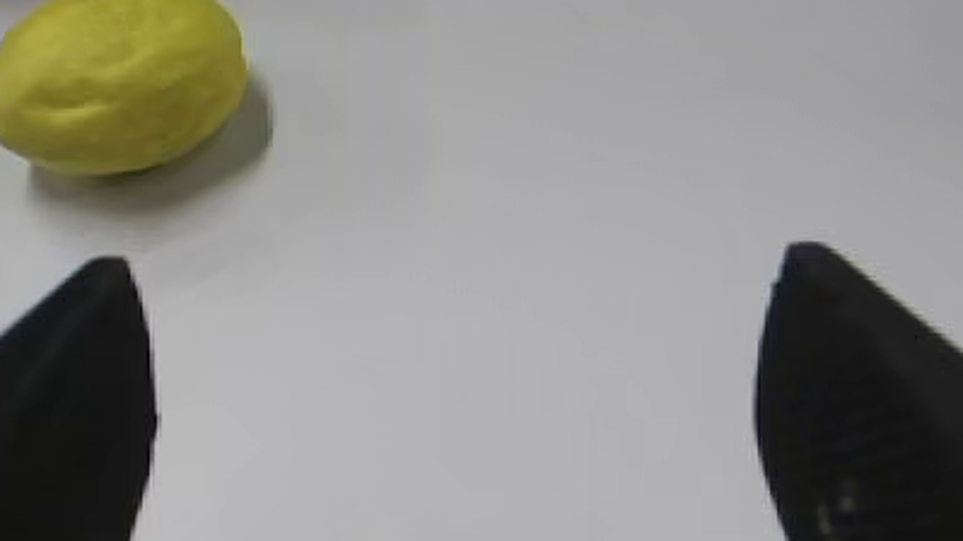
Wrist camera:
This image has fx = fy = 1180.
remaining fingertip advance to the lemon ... 234 millimetres
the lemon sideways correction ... 101 millimetres left
